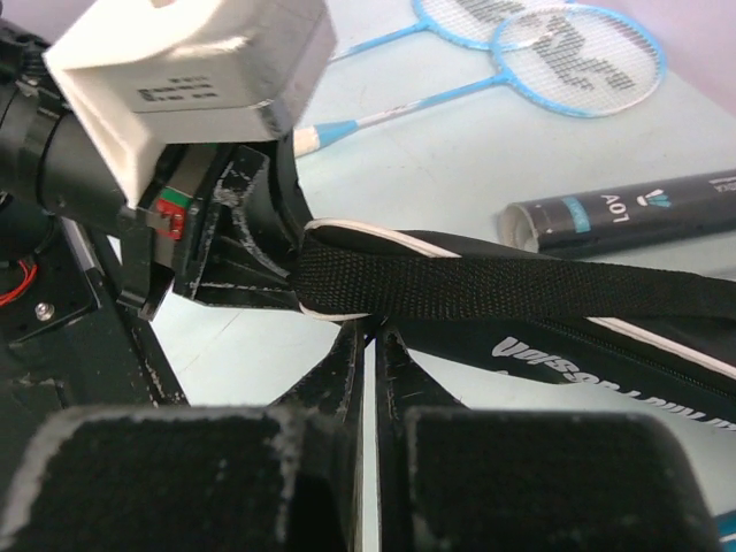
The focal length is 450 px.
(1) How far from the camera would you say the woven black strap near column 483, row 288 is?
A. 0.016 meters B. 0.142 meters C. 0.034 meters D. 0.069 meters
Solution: B. 0.142 meters
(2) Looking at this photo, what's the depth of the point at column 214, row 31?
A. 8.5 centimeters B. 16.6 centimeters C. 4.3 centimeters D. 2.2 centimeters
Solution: A. 8.5 centimeters
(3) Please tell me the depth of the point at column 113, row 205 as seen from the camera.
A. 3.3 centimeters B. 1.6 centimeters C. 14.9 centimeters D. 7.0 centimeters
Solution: C. 14.9 centimeters
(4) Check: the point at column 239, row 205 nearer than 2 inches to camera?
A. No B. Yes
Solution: A. No
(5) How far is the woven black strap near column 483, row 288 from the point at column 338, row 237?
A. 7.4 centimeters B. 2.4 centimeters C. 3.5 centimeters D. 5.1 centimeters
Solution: D. 5.1 centimeters
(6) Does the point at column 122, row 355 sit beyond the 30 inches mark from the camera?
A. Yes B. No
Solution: B. No
